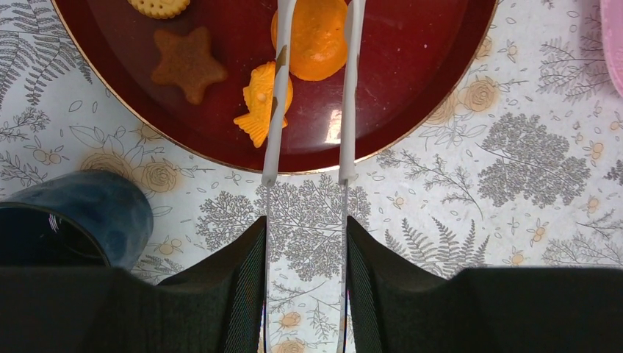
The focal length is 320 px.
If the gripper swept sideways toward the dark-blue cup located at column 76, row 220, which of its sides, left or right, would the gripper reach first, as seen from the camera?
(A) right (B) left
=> A
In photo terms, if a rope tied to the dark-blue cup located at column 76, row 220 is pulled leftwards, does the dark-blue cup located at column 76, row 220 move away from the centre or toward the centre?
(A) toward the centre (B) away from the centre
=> B
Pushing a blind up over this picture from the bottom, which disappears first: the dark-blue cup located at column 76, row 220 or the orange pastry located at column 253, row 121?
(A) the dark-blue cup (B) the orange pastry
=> A
